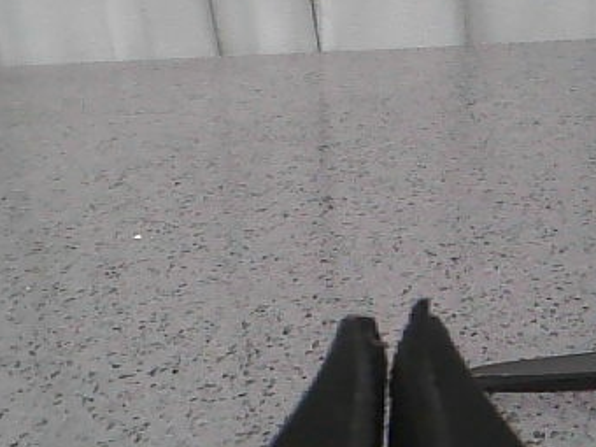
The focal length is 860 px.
How much distance lies between the surface at (267, 404) and the surface at (139, 262), point to point?
Options: 176 millimeters | 110 millimeters
Answer:
110 millimeters
How much distance lies between the surface at (85, 354) and the surface at (114, 32), point to point?
Options: 369 millimeters | 212 millimeters
Answer:
369 millimeters
How much distance lies between the surface at (516, 32) and the surface at (25, 260), point to point?
Options: 3700 millimeters | 1732 millimeters | 380 millimeters | 811 millimeters
Answer:
380 millimeters
Of the two, the surface at (85, 354) and the surface at (114, 32), which one is farther back?
Options: the surface at (114, 32) | the surface at (85, 354)
Answer:
the surface at (114, 32)
What's the range from the camera to the surface at (158, 425)?
Options: 131 millimeters | 265 millimeters
Answer:
265 millimeters
Of the surface at (516, 32) and the surface at (267, 404), which sits deeper in the scene?
Options: the surface at (267, 404) | the surface at (516, 32)
Answer:
the surface at (516, 32)
Estimate depth: the surface at (139, 262).
Options: 356 millimeters | 634 millimeters | 1128 millimeters
Answer:
356 millimeters
